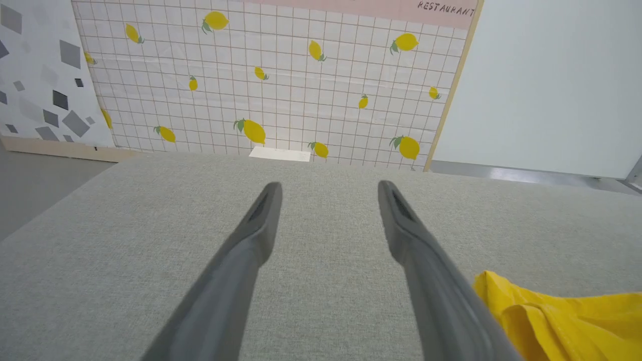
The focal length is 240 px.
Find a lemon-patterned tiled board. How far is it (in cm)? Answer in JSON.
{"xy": [226, 76], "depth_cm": 82.6}
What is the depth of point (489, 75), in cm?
96.0
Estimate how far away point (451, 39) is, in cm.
75.0
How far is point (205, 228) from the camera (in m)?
0.264
